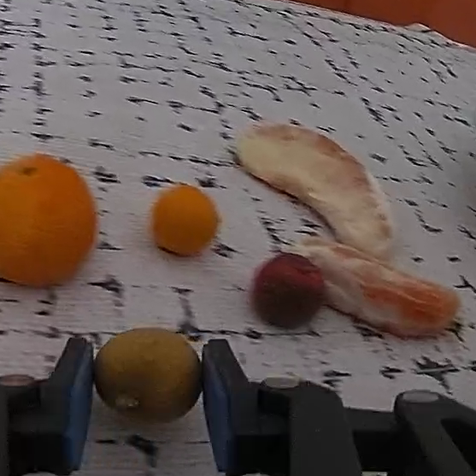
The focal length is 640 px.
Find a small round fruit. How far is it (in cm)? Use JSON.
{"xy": [147, 373], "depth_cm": 13.1}
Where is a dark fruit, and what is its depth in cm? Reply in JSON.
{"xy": [287, 288], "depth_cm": 20.7}
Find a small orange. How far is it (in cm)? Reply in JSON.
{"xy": [185, 218], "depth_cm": 22.5}
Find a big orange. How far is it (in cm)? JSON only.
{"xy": [33, 220], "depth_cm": 19.0}
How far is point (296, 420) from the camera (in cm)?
8.9
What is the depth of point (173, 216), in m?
0.225
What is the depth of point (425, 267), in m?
0.254
